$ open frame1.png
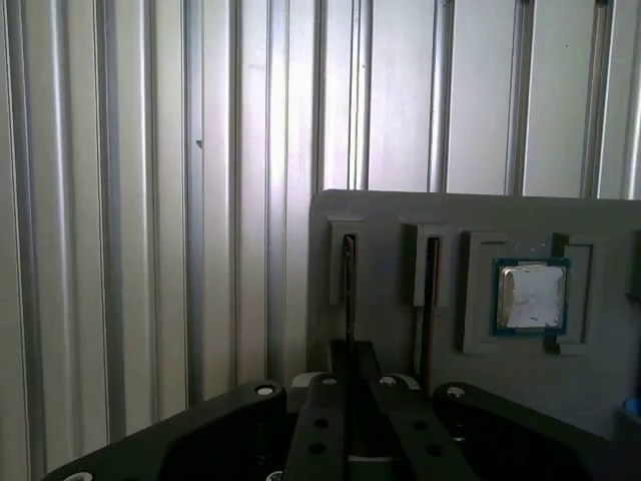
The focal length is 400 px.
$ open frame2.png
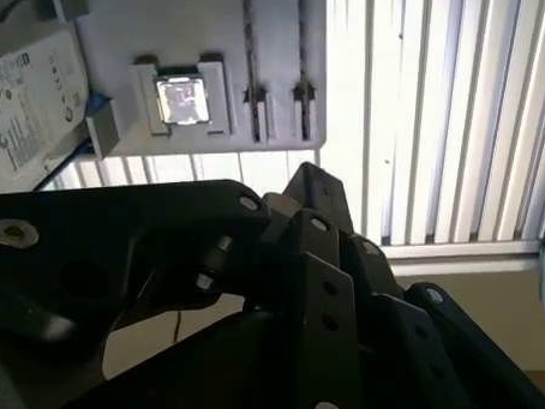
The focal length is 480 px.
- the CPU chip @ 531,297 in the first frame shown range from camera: 18.0 cm
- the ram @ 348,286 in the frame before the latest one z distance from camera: 16.8 cm
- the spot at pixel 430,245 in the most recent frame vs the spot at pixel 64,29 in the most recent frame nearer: The spot at pixel 64,29 in the most recent frame
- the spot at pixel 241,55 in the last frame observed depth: 33.5 cm
